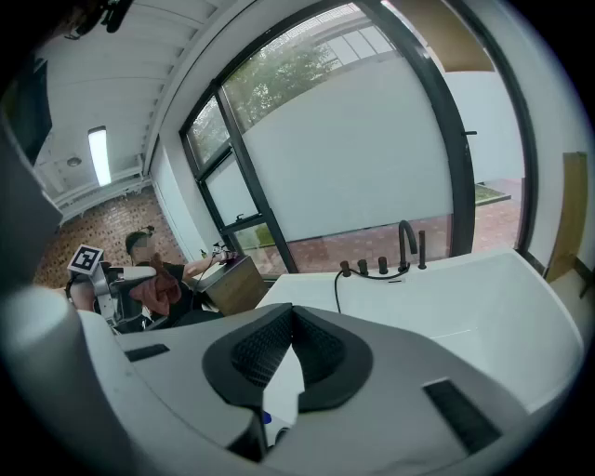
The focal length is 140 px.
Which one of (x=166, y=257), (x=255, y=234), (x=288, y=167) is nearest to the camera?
(x=288, y=167)

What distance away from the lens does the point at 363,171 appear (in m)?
0.901

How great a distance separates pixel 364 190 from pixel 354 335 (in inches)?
43.11

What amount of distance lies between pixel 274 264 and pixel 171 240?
88.91 inches

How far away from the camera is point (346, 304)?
75.9 cm

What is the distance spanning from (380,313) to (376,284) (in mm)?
202

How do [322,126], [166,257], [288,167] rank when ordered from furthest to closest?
[166,257] → [288,167] → [322,126]

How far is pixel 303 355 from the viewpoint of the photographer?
0.286ft

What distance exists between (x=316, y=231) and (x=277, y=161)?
0.730m

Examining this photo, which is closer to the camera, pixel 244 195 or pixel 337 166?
pixel 337 166

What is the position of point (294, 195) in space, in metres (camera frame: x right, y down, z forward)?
(-0.008, -0.369, 1.229)

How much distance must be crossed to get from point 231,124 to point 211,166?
57.0 centimetres

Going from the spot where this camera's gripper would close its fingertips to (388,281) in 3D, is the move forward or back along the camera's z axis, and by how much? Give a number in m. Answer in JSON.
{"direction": "forward", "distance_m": 0.505}

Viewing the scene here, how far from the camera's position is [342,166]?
951mm

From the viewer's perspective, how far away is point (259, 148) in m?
1.157

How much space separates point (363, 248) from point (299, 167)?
2.892 feet

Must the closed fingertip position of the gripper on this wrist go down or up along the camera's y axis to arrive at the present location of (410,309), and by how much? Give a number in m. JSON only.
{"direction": "down", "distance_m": 0.334}

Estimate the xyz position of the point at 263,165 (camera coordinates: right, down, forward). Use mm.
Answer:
(-296, -666, 1221)

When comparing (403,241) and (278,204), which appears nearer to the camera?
(403,241)

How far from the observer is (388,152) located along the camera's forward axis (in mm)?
769

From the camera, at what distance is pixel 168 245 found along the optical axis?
7.213ft

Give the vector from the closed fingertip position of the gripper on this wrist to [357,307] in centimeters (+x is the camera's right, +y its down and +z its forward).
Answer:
(36.9, 35.7, 62.1)

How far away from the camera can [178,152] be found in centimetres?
143.6

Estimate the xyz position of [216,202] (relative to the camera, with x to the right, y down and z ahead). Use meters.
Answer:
(-1.073, -0.471, 1.736)

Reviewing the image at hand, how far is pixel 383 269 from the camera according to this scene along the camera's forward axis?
628mm

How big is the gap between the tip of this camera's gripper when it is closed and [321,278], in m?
0.750

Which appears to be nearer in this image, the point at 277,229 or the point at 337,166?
the point at 337,166
